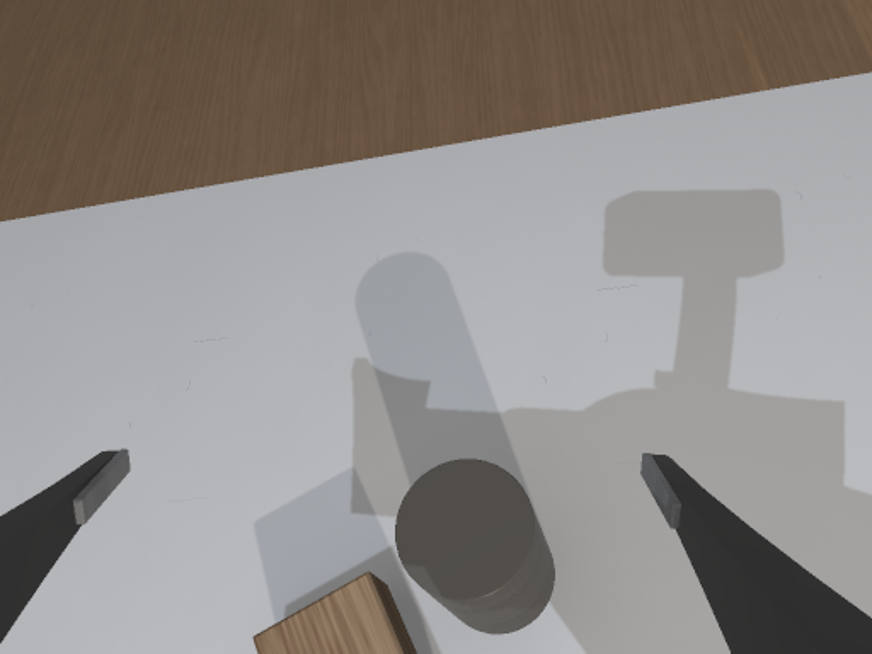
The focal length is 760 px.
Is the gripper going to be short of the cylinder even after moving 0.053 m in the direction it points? no
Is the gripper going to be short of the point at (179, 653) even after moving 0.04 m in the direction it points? yes
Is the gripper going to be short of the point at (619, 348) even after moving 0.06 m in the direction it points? yes
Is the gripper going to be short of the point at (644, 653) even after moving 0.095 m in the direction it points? no
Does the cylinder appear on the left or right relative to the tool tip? Easy: right.
